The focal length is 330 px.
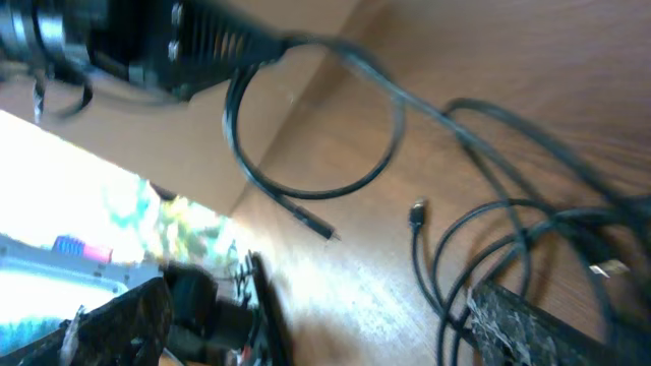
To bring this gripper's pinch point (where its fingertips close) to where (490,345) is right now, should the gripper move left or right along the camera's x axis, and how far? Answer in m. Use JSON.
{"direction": "right", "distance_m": 0.044}

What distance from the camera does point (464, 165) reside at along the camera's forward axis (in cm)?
33.3

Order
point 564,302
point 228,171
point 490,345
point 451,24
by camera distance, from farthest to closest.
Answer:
1. point 228,171
2. point 451,24
3. point 564,302
4. point 490,345

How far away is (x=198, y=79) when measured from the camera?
0.21 m

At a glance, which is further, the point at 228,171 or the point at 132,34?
the point at 228,171

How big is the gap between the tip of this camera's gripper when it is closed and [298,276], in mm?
421

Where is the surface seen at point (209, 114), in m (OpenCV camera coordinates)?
(-0.316, -0.188, 0.918)

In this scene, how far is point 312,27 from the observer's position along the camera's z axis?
36.79 inches

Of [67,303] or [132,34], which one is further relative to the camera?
[67,303]

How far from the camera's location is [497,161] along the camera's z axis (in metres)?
0.30

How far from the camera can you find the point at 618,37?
264 millimetres

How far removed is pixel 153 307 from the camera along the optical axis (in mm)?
82

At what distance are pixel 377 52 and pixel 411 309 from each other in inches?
20.72

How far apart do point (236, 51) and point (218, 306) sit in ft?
1.15

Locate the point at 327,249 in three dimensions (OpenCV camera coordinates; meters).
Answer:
(0.006, 0.097, 0.470)

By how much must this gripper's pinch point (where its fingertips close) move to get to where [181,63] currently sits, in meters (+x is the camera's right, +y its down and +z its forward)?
(-0.084, -0.106, 0.102)

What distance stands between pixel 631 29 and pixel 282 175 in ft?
2.08

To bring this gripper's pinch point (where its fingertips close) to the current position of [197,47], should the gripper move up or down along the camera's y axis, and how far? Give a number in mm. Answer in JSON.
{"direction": "up", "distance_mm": 117}

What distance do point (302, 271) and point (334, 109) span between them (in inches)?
14.48

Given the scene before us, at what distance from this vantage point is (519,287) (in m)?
0.24

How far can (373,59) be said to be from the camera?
26.14 inches

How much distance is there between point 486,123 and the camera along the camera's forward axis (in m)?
0.34

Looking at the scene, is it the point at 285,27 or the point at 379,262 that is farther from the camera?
the point at 285,27

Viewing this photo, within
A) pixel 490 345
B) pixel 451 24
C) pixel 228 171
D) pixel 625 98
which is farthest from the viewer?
pixel 228 171

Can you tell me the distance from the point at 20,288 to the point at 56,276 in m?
0.04

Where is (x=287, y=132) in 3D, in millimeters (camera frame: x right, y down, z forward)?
(-98, -136, 916)

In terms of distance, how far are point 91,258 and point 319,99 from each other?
59.2cm
